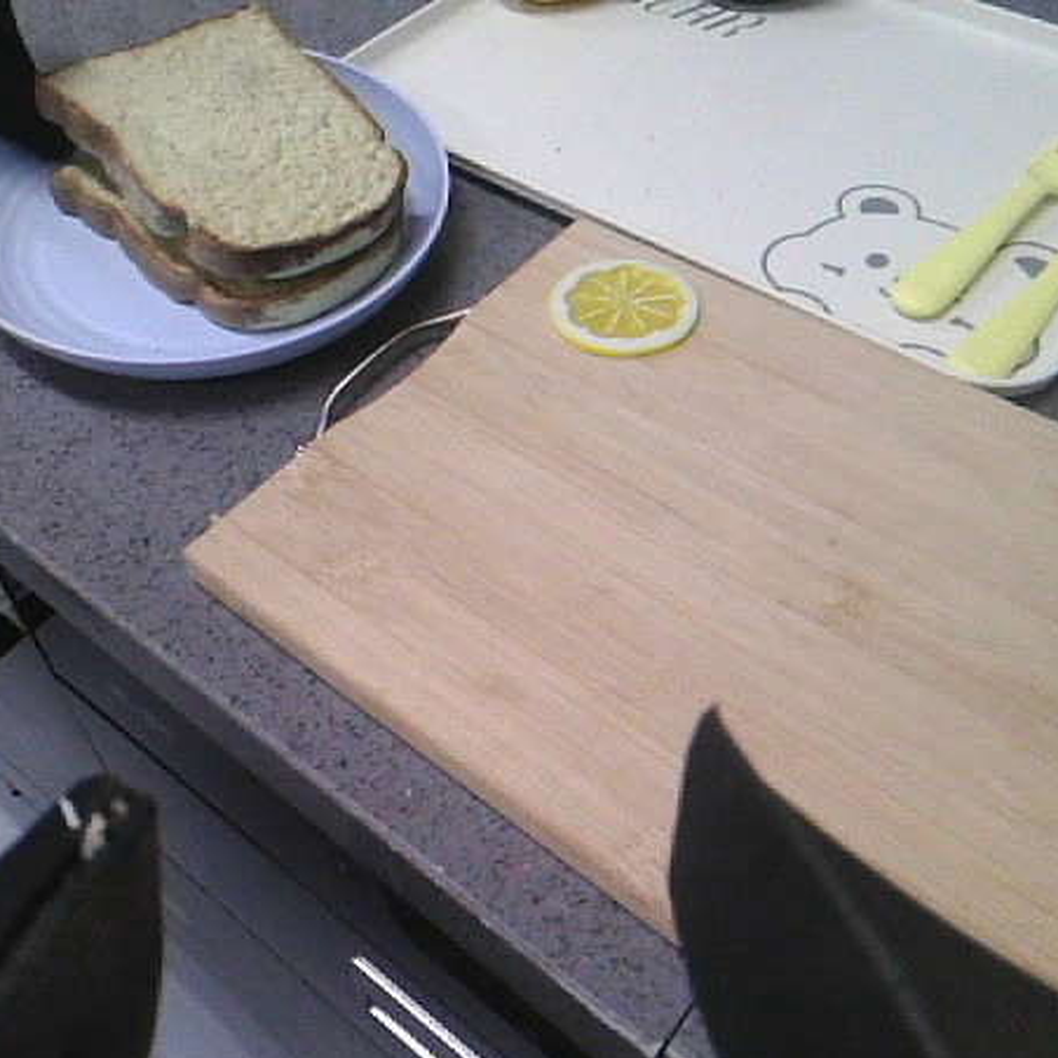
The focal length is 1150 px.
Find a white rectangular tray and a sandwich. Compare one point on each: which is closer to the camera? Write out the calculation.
White rectangular tray: at (796, 146), depth ≈ 55.0 cm
Sandwich: at (242, 177), depth ≈ 47.5 cm
Comparison: 47.5 < 55.0
Answer: sandwich
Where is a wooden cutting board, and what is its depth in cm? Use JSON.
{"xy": [557, 550], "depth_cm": 39.1}
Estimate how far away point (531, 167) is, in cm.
55.4
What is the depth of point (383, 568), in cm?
39.2
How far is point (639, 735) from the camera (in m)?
0.34
